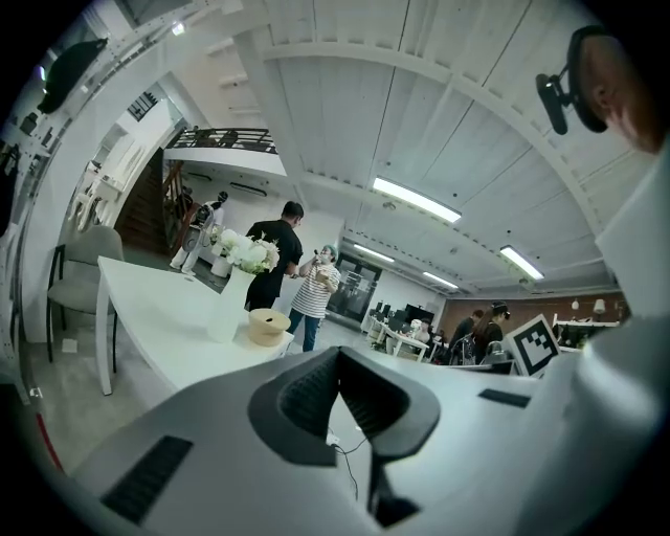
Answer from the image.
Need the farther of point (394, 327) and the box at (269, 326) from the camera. That would be point (394, 327).
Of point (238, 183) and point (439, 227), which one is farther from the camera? Point (238, 183), it's more distant.
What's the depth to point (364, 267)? About 4.77 m from the camera.
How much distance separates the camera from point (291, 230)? 1.37 m or so.
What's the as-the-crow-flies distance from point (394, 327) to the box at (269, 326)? About 3.08 m.
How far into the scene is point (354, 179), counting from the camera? 2.41 m, roughly.
